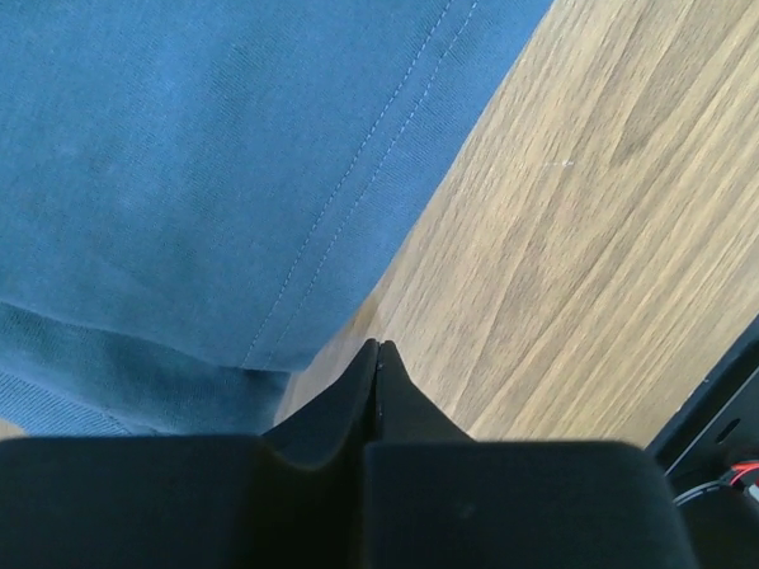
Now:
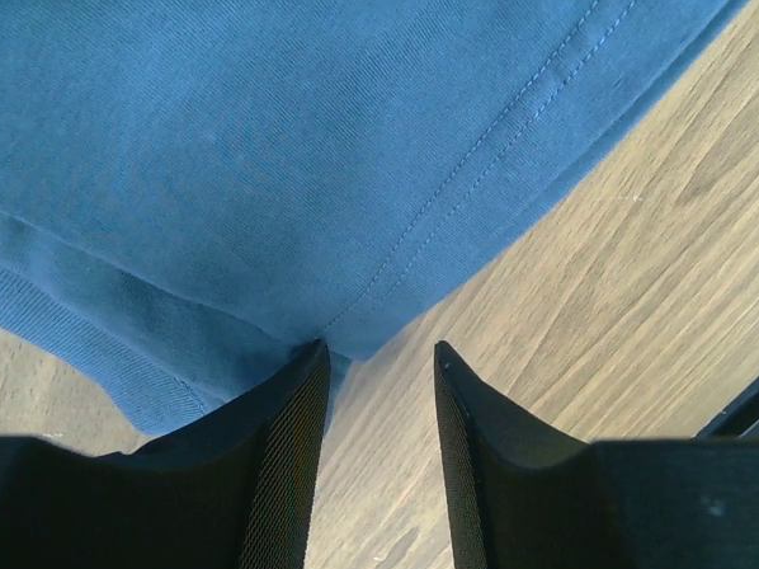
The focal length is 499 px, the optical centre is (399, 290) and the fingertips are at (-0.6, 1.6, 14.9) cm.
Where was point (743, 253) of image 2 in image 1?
[695, 209]
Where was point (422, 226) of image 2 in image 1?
[327, 223]
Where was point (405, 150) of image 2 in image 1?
[295, 146]
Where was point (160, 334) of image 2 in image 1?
[61, 364]
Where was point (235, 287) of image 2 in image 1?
[132, 308]
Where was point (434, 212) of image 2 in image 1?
[338, 206]
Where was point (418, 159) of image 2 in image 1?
[311, 154]
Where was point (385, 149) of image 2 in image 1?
[273, 146]
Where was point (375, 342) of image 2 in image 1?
[308, 350]
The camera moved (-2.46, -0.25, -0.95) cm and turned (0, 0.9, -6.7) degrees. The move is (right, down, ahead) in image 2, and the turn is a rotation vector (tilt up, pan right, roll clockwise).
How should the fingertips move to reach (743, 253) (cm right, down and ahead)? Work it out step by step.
Match in image 1: (695, 209)
Lens distortion: small
Corrected for the turn = (695, 209) rotated by (0, -0.9, 6.7) degrees = (692, 244)
Shift in x = 692 - 743 = -51 px
Pixels from centre = 692 - 399 = 293 px
Depth = (focal length × move right - pixels from centre × move ahead) / shift = (499 × (-2.46) - 293 × (-0.95)) / (-51) = (-1227.54 - (-278.35)) / (-51) = -949.19 / (-51) = 18.6 cm
Right of the camera ≈ 13.0 cm
Down from the camera ≈ -1.4 cm
Offset = (right, down, depth) - fingertips = (13.0, -1.4, 18.6) - (-0.6, 1.6, 14.9) = (13.6, -3.0, 3.7) cm
Between the fingers? no
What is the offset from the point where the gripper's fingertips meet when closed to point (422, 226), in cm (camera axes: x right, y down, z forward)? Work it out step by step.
Match in image 1: (327, 223)
Lens distortion: small
Corrected for the turn = (327, 223) rotated by (0, -0.9, 6.7) degrees = (327, 214)
Shift in x = 327 - 422 = -95 px
Pixels from centre = 327 - 399 = -72 px
Depth = (focal length × move right - pixels from centre × move ahead) / shift = (499 × (-2.46) - (-72) × (-0.95)) / (-95) = (-1227.54 - 68.4) / (-95) = -1295.94 / (-95) = 13.6 cm
Right of the camera = (x - centre x) × depth / focal length = (422 - 399) × 13.6 / 499 = 0.6 cm
Down from the camera = (y - centre y) × depth / focal length = (226 - 290) × 13.6 / 499 = -1.7 cm
Offset = (right, down, depth) - fingertips = (0.6, -1.7, 13.6) - (-0.6, 1.6, 14.9) = (1.2, -3.3, -1.3) cm
Between the fingers? no
